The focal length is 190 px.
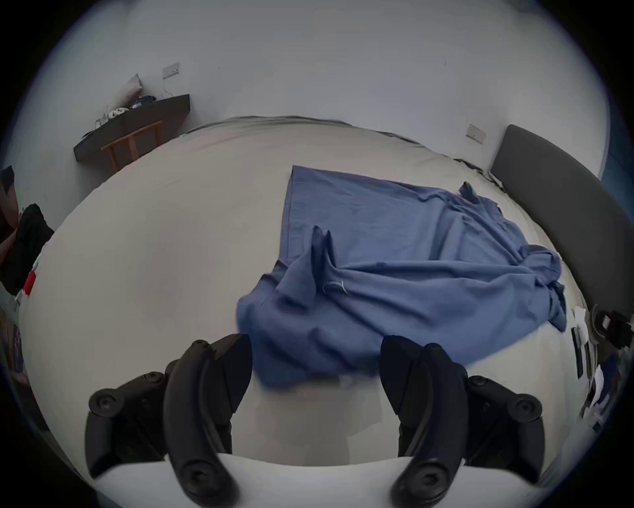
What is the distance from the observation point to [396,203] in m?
0.30

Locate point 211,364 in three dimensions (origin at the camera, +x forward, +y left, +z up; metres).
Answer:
(0.063, 0.045, -0.047)

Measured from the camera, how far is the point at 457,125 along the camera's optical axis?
0.81 meters

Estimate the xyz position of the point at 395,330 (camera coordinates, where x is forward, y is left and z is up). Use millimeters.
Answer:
(139, -64, -63)

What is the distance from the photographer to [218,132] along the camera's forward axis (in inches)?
23.84

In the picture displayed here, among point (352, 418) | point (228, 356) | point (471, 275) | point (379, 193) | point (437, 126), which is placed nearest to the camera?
point (228, 356)

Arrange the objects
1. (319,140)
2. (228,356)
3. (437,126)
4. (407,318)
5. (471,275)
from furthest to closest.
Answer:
1. (437,126)
2. (319,140)
3. (471,275)
4. (407,318)
5. (228,356)

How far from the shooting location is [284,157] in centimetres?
40.3

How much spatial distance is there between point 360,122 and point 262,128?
0.64 metres

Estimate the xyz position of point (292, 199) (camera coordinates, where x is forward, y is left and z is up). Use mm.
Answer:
(271, 38, 83)

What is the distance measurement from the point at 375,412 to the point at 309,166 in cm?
41.9

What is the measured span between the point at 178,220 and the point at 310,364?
0.25m

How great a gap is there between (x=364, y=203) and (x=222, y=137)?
61.2 centimetres

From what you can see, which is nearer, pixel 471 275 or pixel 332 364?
pixel 332 364

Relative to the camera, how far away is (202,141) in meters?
0.52

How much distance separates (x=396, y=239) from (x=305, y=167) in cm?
22.0

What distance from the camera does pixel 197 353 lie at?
6.4cm

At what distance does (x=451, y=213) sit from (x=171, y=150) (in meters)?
0.83

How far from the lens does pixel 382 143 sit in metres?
0.69

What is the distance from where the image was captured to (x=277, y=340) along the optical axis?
0.12 metres

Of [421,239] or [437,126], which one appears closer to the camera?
[421,239]

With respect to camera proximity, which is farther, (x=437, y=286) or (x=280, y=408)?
(x=437, y=286)

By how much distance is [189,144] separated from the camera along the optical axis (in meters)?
0.50
